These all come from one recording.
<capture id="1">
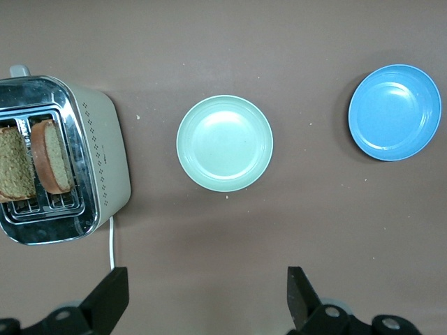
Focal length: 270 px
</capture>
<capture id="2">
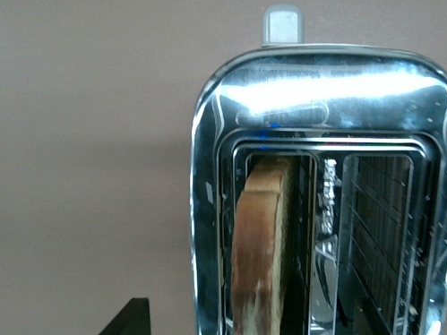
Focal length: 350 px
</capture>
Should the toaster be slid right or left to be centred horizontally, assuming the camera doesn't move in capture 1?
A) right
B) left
A

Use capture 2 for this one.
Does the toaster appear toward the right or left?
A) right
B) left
A

